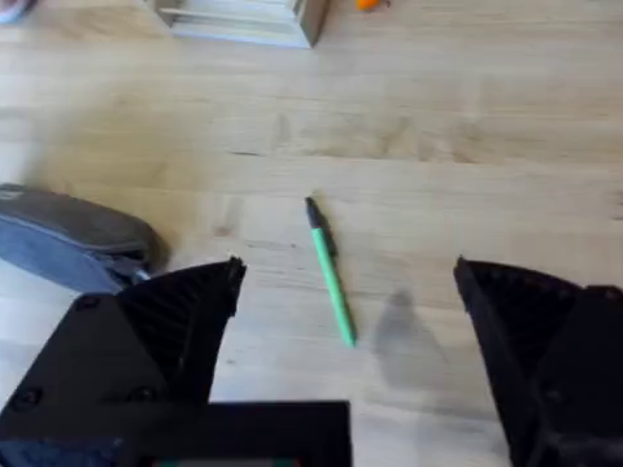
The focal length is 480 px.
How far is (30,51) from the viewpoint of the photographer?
2.044 ft

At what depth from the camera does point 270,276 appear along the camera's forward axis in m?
0.472

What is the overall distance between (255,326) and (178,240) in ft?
0.415

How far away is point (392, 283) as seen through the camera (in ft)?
1.428

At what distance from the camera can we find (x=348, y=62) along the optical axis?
1.606ft

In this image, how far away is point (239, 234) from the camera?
491mm

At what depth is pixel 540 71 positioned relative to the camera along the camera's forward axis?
42.9 centimetres

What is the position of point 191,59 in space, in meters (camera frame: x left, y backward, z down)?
(0.136, -0.548, -0.199)

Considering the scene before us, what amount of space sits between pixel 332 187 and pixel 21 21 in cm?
48.7

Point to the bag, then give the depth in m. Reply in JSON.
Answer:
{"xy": [47, 239], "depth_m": 0.463}

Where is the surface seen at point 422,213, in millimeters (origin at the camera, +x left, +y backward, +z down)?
(-104, -438, -19)

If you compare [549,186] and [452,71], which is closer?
[549,186]

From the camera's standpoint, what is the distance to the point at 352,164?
18.41 inches

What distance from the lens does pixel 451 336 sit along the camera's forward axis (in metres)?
0.412

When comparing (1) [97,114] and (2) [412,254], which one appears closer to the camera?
(2) [412,254]

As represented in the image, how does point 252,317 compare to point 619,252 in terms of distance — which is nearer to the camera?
point 619,252

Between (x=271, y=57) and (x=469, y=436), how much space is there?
42.2 centimetres

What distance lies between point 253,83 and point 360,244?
216mm
